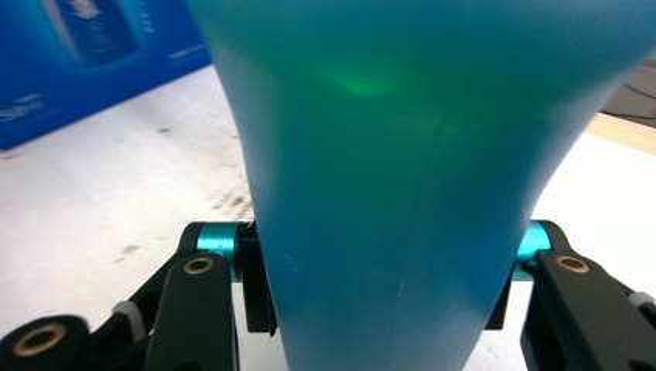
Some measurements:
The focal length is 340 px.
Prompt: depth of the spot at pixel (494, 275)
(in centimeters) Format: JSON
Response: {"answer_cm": 6.7}

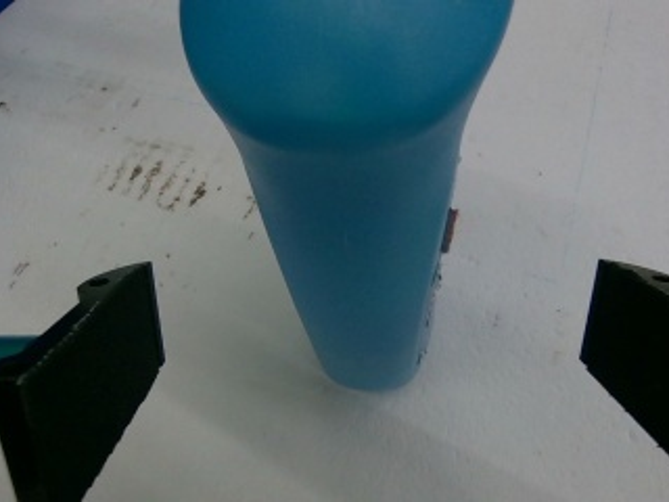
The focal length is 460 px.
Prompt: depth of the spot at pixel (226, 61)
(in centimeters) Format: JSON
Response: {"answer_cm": 6.1}

